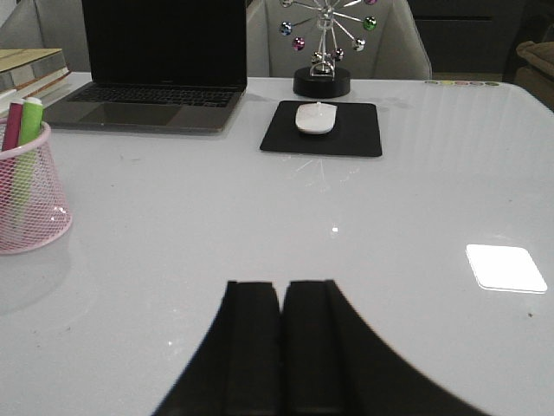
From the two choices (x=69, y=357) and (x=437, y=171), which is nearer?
(x=69, y=357)

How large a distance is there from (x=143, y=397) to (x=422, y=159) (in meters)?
0.430

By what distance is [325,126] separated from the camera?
1.975 ft

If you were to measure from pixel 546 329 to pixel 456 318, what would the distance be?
6.3 centimetres

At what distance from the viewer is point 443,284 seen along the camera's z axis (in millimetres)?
356

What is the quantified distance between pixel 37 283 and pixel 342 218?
28.4 centimetres

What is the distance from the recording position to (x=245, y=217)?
440 mm

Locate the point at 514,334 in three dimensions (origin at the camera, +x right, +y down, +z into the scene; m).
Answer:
(0.174, 0.099, 0.312)

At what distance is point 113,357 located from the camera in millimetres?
298

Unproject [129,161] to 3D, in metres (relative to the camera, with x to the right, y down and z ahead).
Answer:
(-0.187, -0.047, 0.552)

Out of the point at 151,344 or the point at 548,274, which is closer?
the point at 151,344

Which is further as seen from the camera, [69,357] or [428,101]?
[428,101]

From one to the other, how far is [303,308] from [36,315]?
303mm

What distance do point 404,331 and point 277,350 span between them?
0.254 m

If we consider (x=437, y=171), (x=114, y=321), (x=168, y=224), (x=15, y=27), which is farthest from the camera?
(x=15, y=27)

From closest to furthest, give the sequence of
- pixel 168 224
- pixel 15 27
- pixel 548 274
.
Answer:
pixel 548 274, pixel 168 224, pixel 15 27

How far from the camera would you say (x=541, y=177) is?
510mm

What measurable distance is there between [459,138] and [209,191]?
1.209 ft

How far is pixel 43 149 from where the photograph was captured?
381 millimetres

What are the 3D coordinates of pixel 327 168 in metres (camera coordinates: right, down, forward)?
(0.067, -0.037, 0.532)

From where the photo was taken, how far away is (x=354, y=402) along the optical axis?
0.073 metres

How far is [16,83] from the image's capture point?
2.320ft

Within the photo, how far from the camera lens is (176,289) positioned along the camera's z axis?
0.354 metres
